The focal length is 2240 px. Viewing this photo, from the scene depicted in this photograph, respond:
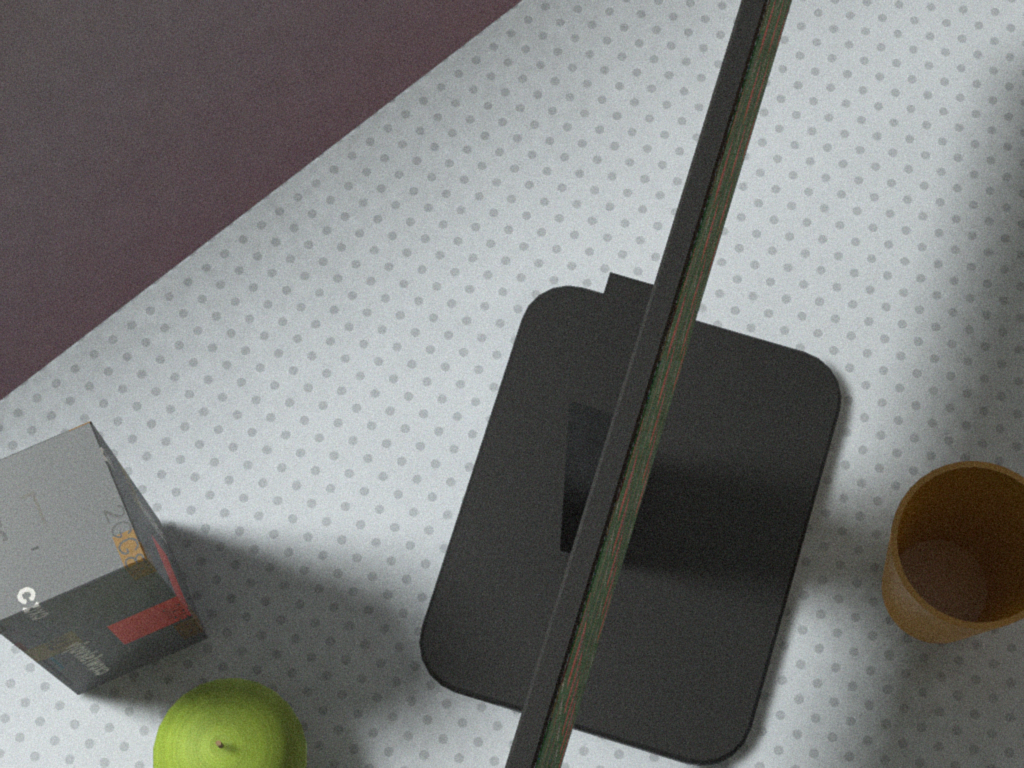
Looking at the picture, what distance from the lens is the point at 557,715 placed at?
0.69 meters

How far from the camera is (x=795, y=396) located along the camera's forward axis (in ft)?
3.76

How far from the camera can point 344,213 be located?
118.6cm

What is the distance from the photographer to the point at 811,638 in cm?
112.0

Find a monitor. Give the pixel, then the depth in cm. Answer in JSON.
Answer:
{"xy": [692, 509], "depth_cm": 112.9}

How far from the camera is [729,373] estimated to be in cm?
114.9

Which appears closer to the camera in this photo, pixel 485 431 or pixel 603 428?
pixel 603 428

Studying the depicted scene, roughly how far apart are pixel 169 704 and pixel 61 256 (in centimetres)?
62.2

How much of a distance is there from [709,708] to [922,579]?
127 mm

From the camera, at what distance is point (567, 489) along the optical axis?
99.9cm

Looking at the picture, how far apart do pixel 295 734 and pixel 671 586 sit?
0.20 m

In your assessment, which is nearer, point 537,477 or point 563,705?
point 563,705

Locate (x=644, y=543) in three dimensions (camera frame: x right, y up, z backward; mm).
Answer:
(66, -80, -1124)

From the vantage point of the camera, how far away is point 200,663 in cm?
111.8

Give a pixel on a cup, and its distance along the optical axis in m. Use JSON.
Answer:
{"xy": [957, 553], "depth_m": 1.127}

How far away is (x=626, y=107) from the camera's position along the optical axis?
3.944 feet

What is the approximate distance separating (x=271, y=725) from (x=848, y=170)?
1.390ft

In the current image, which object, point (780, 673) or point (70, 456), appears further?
point (780, 673)

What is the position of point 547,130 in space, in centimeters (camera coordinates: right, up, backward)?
(1.9, 13.6, -119.9)
